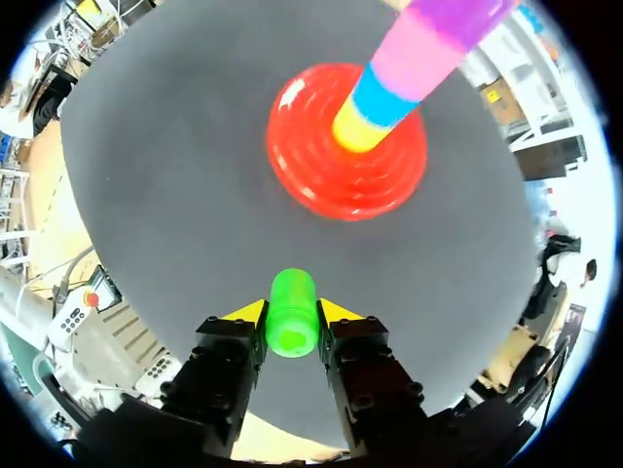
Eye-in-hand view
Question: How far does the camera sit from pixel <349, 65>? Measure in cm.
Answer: Looks like 17.3 cm.

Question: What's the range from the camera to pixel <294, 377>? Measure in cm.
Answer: It's about 20.9 cm away.

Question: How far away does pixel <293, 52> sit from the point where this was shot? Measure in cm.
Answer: 19.0 cm, roughly.

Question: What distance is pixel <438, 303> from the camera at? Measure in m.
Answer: I'd say 0.216 m.

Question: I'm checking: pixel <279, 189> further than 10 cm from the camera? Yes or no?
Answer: yes

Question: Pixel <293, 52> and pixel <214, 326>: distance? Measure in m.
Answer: Roughly 0.290 m in a straight line.

